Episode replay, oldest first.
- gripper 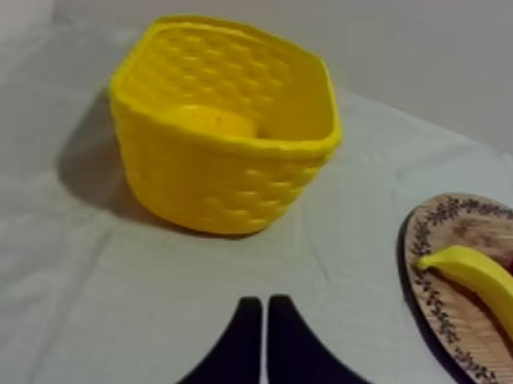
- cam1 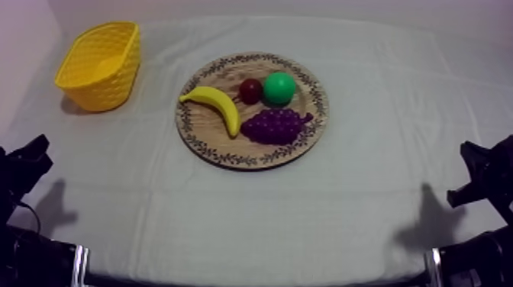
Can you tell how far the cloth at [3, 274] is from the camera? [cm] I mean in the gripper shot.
Roughly 30.4 cm.
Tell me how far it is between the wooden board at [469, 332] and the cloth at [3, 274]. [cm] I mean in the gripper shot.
Roughly 39.7 cm.
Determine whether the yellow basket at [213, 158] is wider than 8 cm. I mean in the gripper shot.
Yes.
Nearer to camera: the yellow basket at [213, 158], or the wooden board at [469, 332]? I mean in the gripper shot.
The yellow basket.
